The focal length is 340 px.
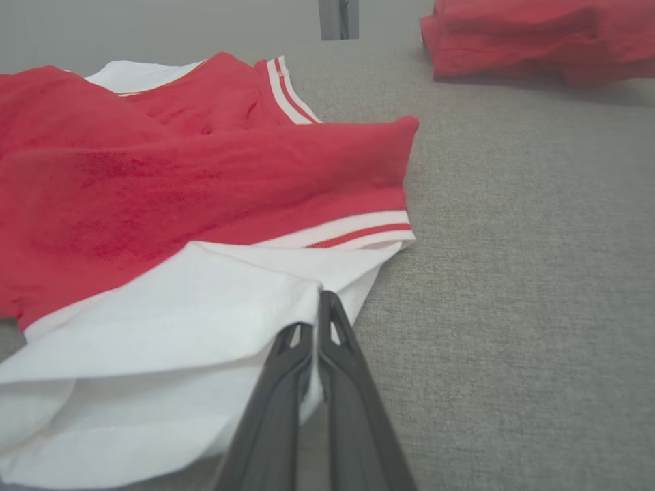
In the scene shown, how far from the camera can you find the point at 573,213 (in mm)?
162

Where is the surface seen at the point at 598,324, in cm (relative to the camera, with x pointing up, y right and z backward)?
(-3.0, 10.1, -12.6)

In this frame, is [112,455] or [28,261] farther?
[28,261]

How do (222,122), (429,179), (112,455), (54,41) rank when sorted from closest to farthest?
(112,455) < (429,179) < (222,122) < (54,41)

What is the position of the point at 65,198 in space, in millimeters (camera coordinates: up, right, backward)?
(22, -120, -148)

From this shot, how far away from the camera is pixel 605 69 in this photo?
218mm

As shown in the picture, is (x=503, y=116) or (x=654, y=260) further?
(x=503, y=116)

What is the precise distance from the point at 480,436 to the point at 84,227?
17.9 centimetres

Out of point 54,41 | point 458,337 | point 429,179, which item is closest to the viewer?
point 458,337

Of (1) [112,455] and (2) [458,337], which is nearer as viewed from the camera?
(1) [112,455]

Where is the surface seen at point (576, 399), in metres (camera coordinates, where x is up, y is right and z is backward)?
(-0.051, 0.084, -0.111)

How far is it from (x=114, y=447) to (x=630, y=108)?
330mm

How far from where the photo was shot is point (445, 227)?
0.522 feet

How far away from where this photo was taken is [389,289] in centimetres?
14.0

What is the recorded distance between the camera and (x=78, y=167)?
0.483ft

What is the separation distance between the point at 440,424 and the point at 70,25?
0.92 meters

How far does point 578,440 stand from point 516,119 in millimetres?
184

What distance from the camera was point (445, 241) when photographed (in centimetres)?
15.3

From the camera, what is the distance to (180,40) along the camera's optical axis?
66.1 centimetres

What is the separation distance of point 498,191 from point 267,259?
12.0cm

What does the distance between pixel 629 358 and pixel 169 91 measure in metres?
0.31

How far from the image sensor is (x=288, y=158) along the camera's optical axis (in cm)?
14.3

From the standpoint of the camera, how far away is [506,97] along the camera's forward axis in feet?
0.78
